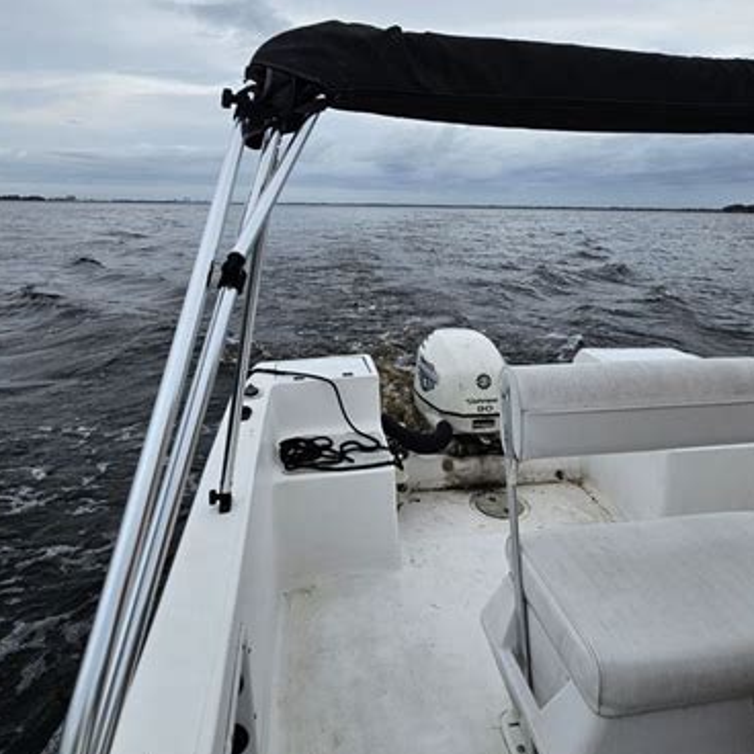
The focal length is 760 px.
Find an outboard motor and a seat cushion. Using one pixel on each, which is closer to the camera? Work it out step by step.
Outboard motor: pixel (459, 382), depth ≈ 341.8 cm
Seat cushion: pixel (695, 609), depth ≈ 148.6 cm
Depths: 148.6 < 341.8
Answer: seat cushion
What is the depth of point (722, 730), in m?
1.41
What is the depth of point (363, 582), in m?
2.52
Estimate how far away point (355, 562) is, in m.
2.56
